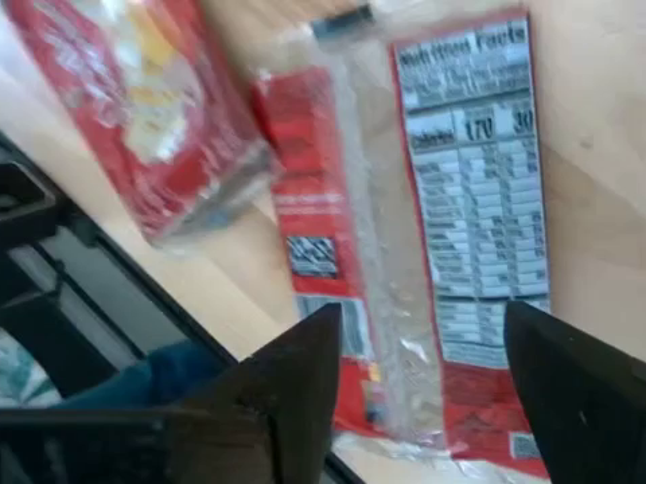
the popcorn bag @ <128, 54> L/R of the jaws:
Left
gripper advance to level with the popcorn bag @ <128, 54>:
0.101 m
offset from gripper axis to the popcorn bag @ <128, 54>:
Left: 0.115 m and up: 0.067 m
